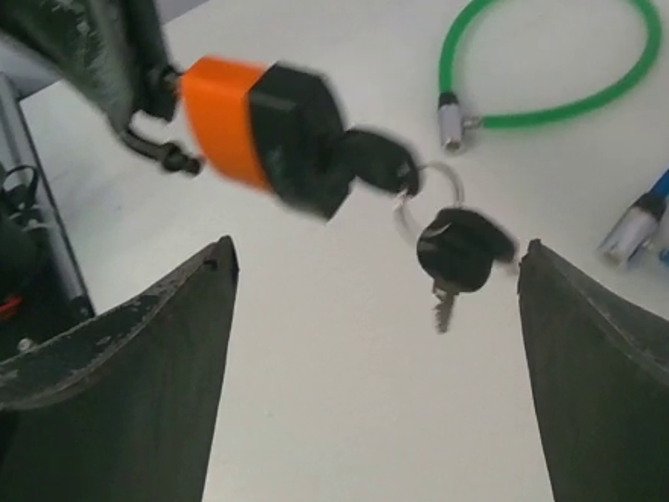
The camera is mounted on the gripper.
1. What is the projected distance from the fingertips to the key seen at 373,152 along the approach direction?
28 millimetres or so.
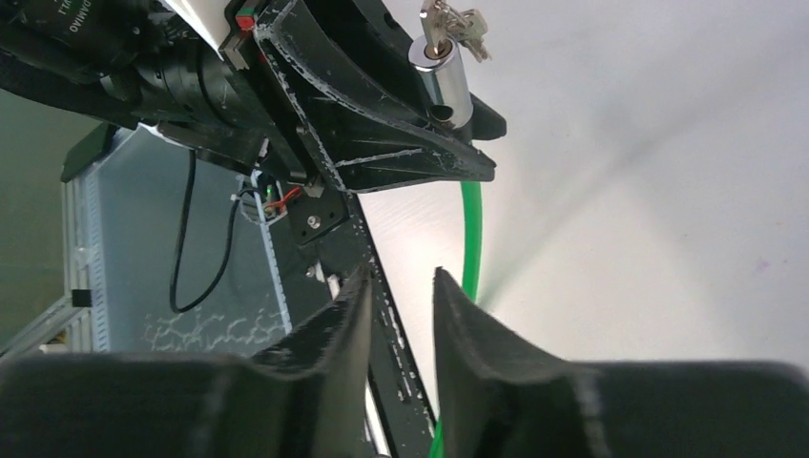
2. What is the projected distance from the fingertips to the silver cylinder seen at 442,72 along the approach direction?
70 millimetres or so.
